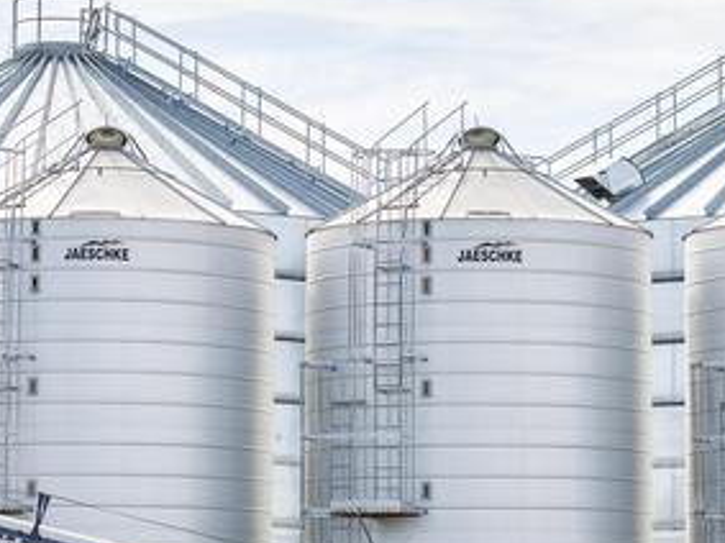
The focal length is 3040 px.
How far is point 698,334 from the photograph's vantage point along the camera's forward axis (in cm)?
4476

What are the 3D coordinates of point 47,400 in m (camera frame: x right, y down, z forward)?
(-4.46, 1.83, 42.90)

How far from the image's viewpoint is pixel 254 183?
183 ft

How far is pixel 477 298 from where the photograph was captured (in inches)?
1678

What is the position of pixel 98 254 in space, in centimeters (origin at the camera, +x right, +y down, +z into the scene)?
(-376, -24, 4316)

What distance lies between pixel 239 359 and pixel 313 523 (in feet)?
9.04

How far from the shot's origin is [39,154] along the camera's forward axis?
49768mm

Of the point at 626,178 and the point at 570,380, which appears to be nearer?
the point at 570,380

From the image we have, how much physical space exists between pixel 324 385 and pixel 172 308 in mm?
2429

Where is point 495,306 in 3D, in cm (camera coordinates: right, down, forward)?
(187, 49, 4267)

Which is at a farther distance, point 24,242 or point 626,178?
point 626,178

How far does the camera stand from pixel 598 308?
43.3 metres

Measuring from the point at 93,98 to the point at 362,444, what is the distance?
50.5ft

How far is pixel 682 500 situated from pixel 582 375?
13.0 meters

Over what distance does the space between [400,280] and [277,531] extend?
38.4 feet

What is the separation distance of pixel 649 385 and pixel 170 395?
7058mm

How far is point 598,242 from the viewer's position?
142 ft

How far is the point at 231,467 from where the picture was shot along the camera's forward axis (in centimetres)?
4398

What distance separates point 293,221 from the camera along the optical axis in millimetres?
54920

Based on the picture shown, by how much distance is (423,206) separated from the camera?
142 ft

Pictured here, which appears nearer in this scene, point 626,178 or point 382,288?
point 382,288
